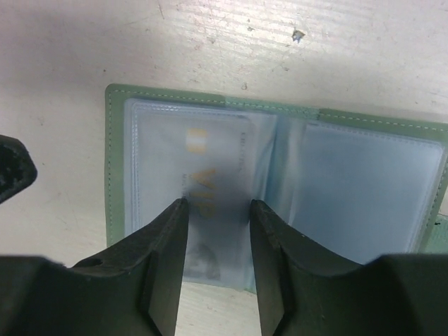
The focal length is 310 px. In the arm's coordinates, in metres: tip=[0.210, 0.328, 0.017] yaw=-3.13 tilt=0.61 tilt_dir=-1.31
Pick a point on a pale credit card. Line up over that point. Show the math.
Pale credit card: pixel (209, 149)
Spot straight below the gripper: (220, 198)
Offset right in the picture ~ -0.006 m
Offset up in the picture ~ 0.025 m
Picture right, in the arm's axes = (cos(yaw), sin(yaw)) = (cos(-3.13), sin(-3.13)) = (-1.000, -0.012)
Picture up, in the arm's axes = (-sin(yaw), cos(yaw)) = (0.012, -1.000)
Move = offset right * picture right + offset up * picture up = -0.006 * (-1.000, -0.012) + 0.025 * (0.012, -1.000) = (0.006, -0.025) m
New position = tip + move = (0.210, 0.328) + (0.006, -0.025) = (0.216, 0.303) m
Distance to move = sqrt(0.006**2 + (-0.025)**2) = 0.026 m
Lined up before the move (within 0.02 m)? 0.026 >= 0.02, so no
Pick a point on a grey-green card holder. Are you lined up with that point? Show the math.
Grey-green card holder: pixel (114, 159)
Spot straight below the gripper: (220, 198)
Offset right in the picture ~ -0.059 m
Offset up in the picture ~ 0.017 m
Picture right, in the arm's axes = (cos(yaw), sin(yaw)) = (cos(-3.13), sin(-3.13)) = (-1.000, -0.012)
Picture up, in the arm's axes = (-sin(yaw), cos(yaw)) = (0.012, -1.000)
Move = offset right * picture right + offset up * picture up = -0.059 * (-1.000, -0.012) + 0.017 * (0.012, -1.000) = (0.059, -0.016) m
New position = tip + move = (0.210, 0.328) + (0.059, -0.016) = (0.269, 0.312) m
Distance to move = sqrt(0.059**2 + (-0.016)**2) = 0.061 m
Lined up (within 0.02 m)? 0.061 >= 0.02, so no
